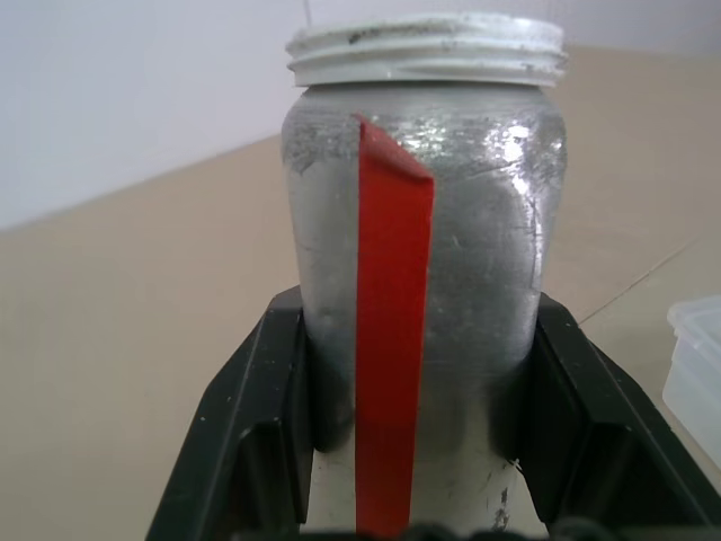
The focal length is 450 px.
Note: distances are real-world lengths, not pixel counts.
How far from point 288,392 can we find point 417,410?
19mm

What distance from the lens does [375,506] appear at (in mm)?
74

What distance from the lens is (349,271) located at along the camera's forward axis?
6.1cm

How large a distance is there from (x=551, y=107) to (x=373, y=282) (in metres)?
0.04

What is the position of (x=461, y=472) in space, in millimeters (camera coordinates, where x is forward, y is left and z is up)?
(71, -15, -33)

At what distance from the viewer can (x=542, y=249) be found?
6.4cm

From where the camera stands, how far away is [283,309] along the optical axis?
0.246 ft

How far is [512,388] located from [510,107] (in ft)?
0.14

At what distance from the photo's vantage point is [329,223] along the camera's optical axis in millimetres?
62

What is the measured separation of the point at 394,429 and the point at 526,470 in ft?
0.09

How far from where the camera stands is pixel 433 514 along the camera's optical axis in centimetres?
7.5

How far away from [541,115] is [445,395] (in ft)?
0.14

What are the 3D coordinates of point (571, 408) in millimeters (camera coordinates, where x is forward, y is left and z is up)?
(60, -28, -19)

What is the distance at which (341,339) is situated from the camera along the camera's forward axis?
65mm

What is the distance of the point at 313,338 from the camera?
0.07 meters

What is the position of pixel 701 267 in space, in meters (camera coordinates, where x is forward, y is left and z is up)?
(0.262, -0.199, 0.000)

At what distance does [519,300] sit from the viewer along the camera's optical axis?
6.3 centimetres
